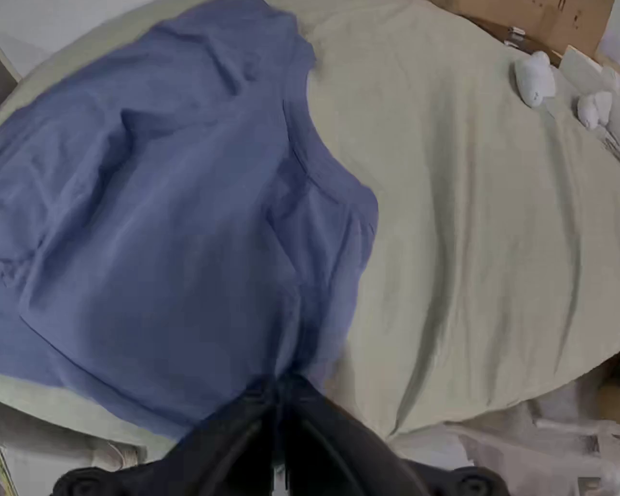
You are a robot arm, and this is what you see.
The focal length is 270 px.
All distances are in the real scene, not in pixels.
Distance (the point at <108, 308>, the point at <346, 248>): 0.128 m.
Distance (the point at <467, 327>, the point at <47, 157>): 0.317 m.
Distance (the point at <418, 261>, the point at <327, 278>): 0.049 m.
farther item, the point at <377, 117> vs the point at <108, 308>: The point at <377, 117>.
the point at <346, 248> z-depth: 0.138 m.
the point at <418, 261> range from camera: 0.137 m.
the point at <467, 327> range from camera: 0.123 m.
